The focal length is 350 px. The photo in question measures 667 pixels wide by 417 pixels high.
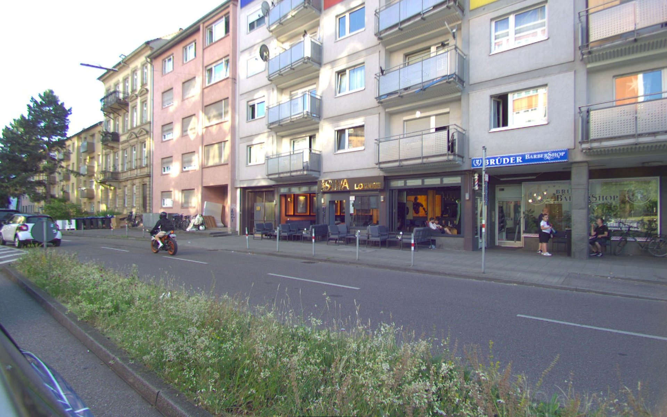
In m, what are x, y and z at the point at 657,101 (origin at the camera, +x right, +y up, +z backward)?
(8.85, 2.75, -9.32)

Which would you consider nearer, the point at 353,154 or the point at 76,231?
the point at 353,154

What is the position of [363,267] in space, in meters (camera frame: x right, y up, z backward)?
(1.08, -1.81, -10.79)

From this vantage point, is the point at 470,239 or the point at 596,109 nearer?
the point at 596,109

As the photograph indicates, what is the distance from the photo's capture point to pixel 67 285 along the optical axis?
640 centimetres

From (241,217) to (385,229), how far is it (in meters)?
11.1

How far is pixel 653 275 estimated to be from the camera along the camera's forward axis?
8284 millimetres

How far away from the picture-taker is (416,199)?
21.7 m

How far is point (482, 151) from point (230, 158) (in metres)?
16.0

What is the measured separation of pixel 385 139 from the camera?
51.7ft

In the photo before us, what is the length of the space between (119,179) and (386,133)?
32712mm

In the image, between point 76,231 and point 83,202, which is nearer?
point 76,231

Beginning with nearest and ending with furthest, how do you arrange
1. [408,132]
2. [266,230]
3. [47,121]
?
1. [408,132]
2. [266,230]
3. [47,121]

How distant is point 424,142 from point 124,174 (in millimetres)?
33750

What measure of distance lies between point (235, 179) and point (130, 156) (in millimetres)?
18069

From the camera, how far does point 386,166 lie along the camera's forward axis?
14.9 metres

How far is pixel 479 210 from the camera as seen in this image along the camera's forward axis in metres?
14.3

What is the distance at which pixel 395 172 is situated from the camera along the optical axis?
15365mm

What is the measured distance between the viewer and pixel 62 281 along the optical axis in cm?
652

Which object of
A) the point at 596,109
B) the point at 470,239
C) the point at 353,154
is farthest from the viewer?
the point at 353,154

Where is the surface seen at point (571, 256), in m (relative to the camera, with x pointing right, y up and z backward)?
(8.23, -1.62, -11.73)

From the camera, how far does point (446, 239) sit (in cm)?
1408

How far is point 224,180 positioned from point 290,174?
7.33m
